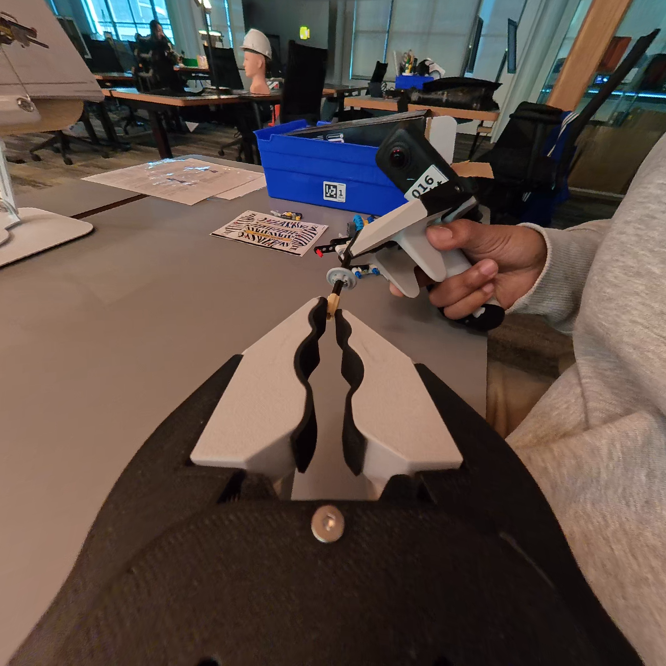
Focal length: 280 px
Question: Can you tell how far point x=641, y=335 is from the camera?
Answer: 0.128 metres

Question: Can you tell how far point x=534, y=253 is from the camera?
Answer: 0.226 metres

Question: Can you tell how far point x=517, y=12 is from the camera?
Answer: 4.562 metres

